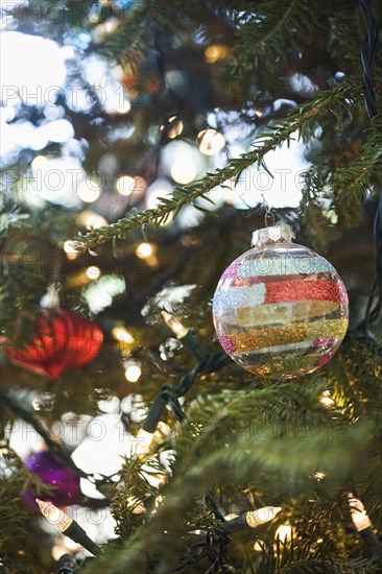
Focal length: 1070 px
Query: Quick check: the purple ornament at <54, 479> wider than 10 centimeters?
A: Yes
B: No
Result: B
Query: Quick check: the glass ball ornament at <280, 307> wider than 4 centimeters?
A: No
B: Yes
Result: B
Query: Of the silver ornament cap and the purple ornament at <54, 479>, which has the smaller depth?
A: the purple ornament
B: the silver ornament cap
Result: B
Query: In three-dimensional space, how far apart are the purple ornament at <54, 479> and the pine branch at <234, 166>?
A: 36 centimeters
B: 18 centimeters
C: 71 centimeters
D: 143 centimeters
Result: A
